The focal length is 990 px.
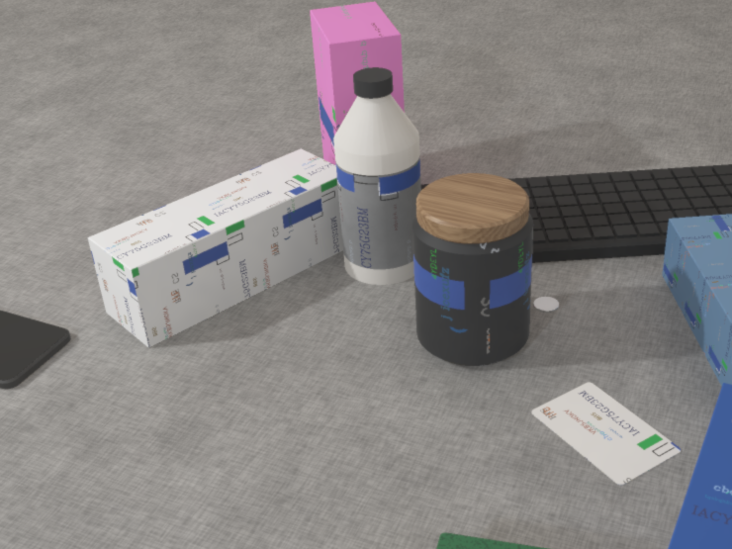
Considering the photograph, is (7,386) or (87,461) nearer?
(87,461)

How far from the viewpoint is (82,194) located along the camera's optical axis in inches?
38.70

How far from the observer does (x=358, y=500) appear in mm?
614

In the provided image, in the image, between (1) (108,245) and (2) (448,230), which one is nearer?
(2) (448,230)

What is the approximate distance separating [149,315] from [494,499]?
300 millimetres

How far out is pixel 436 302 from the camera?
2.271 ft

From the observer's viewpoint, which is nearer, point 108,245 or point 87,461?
point 87,461

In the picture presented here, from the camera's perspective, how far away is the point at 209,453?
2.157 feet

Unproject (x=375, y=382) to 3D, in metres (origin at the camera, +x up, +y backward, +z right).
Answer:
(-0.077, -0.709, 0.007)

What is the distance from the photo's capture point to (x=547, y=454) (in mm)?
637

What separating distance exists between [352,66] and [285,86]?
36.7 cm

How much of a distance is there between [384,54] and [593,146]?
278 mm

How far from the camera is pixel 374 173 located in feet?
2.489

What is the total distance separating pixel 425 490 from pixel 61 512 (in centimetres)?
22.8

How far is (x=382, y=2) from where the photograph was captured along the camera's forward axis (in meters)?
1.433

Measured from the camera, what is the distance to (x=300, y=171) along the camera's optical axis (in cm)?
83.6

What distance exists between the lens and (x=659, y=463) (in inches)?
24.52

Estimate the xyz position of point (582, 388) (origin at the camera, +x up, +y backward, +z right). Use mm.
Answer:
(-79, -688, 150)

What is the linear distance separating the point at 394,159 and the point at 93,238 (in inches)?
9.39

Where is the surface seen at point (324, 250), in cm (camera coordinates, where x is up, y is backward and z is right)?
(2.0, -84.7, -3.5)

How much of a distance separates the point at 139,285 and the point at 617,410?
0.352 metres
